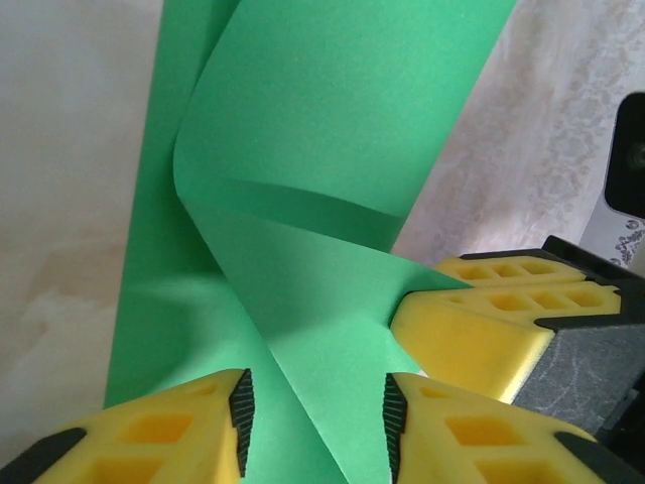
Query: Of point (x=134, y=234) and the sheet at (x=332, y=131), which is a longer way from the camera?
Result: sheet at (x=332, y=131)
Query: Of point (x=524, y=23) and point (x=51, y=142), which is a longer way from the camera?
Result: point (x=524, y=23)
Query: Of point (x=388, y=232) and point (x=482, y=298), which is a longer way from the camera?
Result: point (x=388, y=232)
Query: Of point (x=477, y=298) and point (x=96, y=266), which is a longer way from the camera?
Result: point (x=477, y=298)
Query: Distance between point (x=477, y=298) and the sheet at (x=332, y=131) please
Report lengths in mm. Just the number.
Result: 63
